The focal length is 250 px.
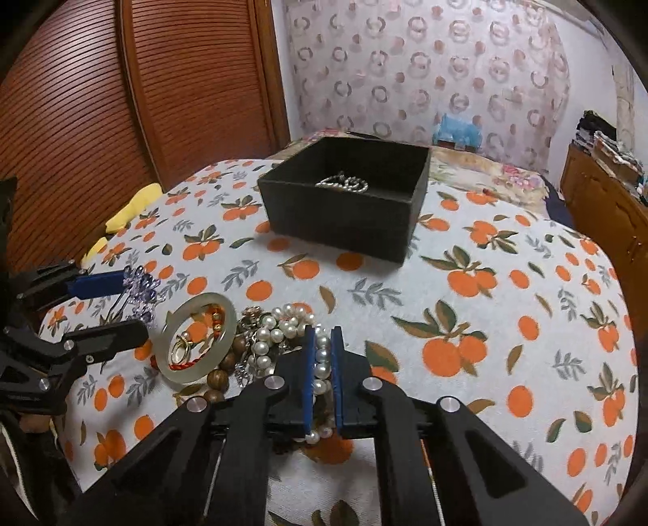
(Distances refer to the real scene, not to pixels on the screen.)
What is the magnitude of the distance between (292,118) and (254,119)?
114.0 centimetres

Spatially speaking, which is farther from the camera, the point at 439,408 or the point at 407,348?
the point at 407,348

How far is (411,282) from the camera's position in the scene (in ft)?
0.578

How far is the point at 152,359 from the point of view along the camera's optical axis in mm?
147

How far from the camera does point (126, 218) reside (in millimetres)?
498

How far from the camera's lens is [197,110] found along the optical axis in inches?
30.12

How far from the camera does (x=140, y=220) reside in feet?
1.042

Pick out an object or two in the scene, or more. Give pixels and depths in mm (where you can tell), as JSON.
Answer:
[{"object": "pale jade bangle", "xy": [199, 336]}, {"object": "silver chain", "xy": [344, 184]}, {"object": "white pearl necklace", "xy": [292, 324]}, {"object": "open black box", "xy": [344, 215], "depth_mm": 181}]

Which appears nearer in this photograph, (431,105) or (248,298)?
(248,298)

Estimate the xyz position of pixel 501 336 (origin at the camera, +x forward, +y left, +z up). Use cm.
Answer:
(13.3, -12.1, -4.3)

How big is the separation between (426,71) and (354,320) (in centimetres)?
206.3

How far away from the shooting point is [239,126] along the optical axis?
1.008 meters

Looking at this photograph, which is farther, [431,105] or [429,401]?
[431,105]

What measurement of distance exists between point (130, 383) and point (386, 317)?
0.199 metres

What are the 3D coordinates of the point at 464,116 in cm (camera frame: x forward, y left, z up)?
(140.8, -108.9, 120.6)

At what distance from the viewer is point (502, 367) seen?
0.390 ft

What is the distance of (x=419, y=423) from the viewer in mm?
66

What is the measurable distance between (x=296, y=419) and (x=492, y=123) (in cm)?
214.9
